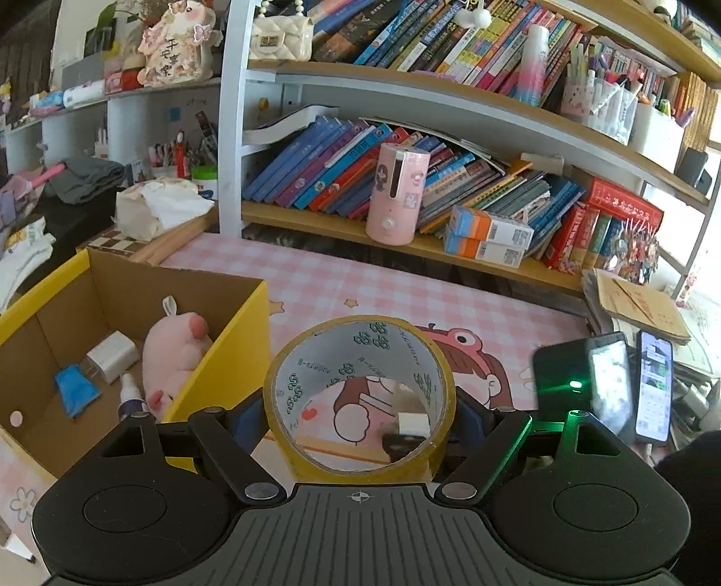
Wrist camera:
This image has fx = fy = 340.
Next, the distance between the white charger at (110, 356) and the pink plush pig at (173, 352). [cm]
I get 10.7 centimeters.
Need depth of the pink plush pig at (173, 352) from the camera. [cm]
The pink plush pig at (173, 352) sits about 25.5 centimeters away.
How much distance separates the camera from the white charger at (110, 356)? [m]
Depth: 0.279 meters.
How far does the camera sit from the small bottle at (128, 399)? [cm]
Maybe 24.3 centimeters.
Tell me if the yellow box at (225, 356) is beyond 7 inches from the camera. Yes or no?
yes
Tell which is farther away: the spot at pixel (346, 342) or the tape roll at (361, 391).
Looks like the tape roll at (361, 391).
